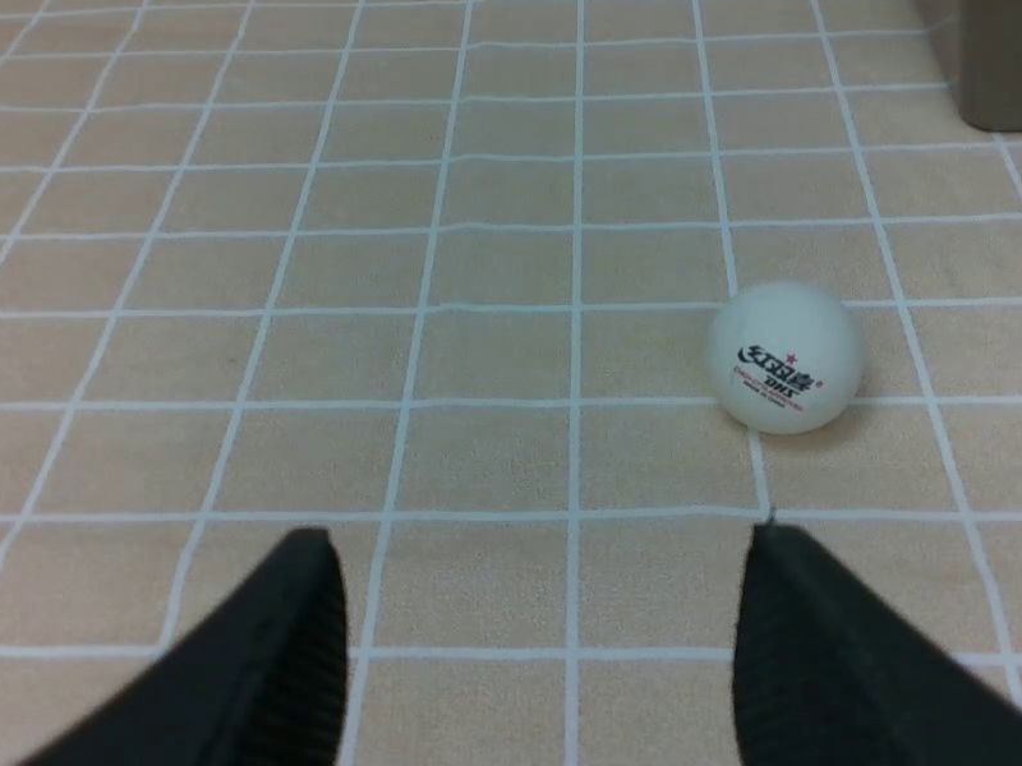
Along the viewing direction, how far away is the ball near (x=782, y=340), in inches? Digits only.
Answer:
11.4
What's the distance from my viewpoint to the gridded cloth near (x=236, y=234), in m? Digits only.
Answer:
0.376
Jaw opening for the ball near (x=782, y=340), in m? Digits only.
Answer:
0.039
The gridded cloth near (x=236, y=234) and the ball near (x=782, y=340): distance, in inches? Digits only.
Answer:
7.2
